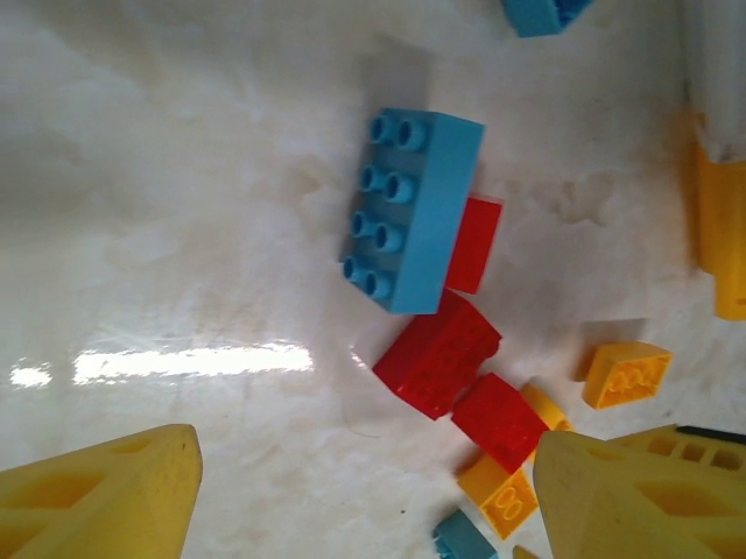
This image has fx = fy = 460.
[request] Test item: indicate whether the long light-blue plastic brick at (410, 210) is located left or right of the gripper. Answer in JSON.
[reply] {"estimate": "right"}
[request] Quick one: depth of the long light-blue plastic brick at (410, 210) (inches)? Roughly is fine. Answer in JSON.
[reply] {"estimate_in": 6}
